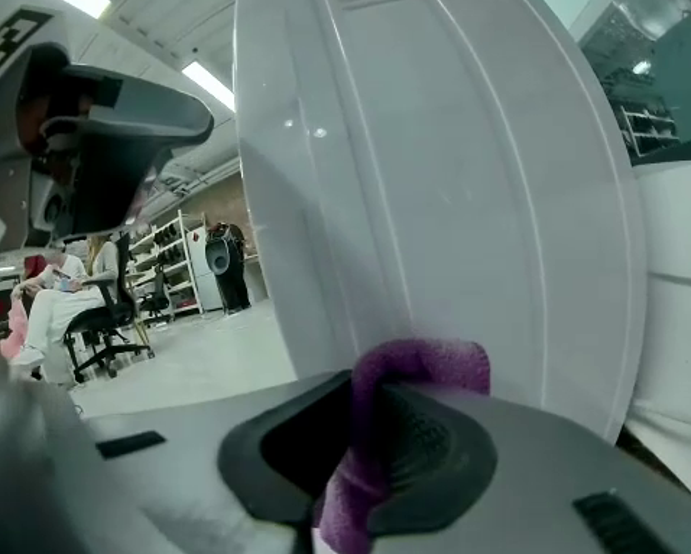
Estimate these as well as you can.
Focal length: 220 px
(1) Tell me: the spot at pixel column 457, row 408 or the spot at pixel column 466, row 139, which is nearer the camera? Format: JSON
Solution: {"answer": "spot at pixel column 457, row 408"}
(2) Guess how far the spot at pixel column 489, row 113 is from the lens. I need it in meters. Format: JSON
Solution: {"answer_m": 0.089}
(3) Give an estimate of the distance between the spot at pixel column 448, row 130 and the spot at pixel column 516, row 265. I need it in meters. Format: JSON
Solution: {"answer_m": 0.084}
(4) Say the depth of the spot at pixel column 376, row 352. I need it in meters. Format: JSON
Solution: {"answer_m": 0.101}
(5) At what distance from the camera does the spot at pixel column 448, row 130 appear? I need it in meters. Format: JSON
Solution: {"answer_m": 0.097}
